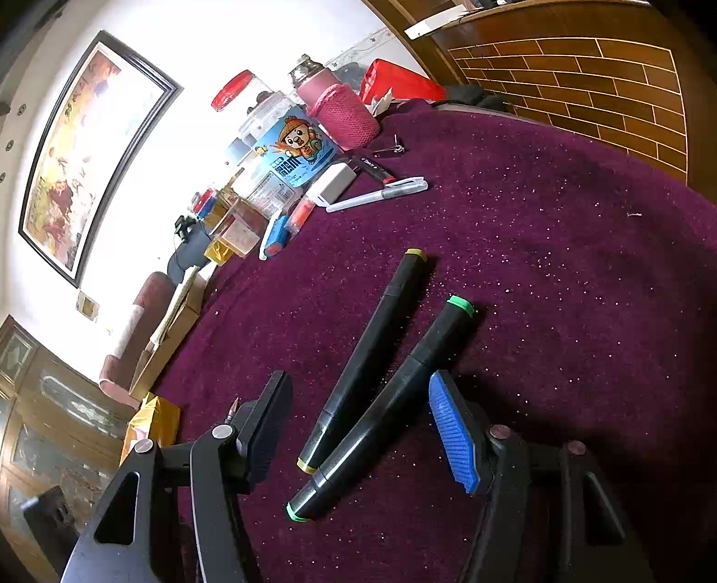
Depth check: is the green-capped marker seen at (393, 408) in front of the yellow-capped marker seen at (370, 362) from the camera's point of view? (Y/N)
Y.

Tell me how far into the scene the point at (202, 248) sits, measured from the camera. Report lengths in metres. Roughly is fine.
1.49

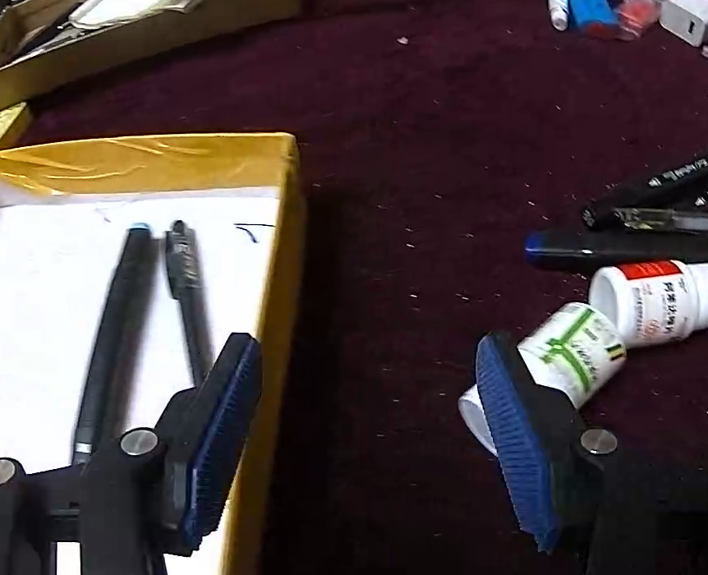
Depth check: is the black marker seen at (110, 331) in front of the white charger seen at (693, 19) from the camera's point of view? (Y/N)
Y.

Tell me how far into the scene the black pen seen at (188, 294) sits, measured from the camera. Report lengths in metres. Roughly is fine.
0.22

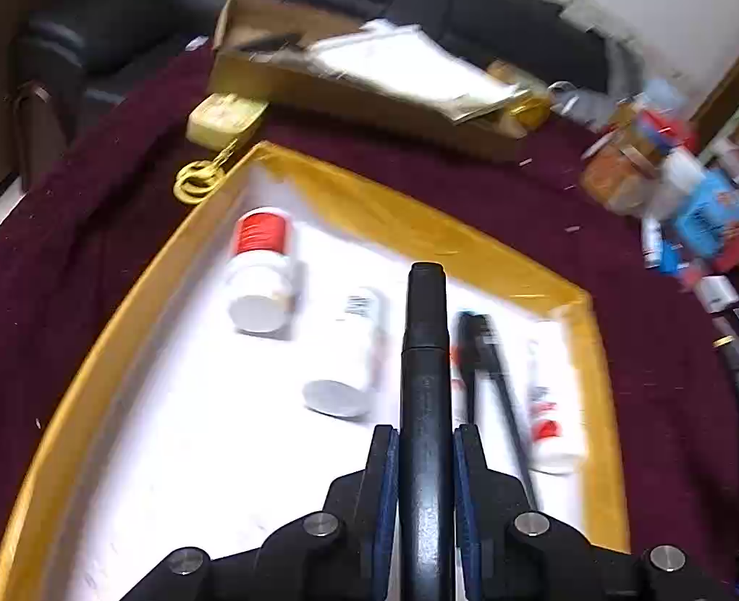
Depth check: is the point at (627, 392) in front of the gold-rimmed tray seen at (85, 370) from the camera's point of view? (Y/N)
N.

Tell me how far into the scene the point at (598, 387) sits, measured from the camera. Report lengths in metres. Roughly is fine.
0.22

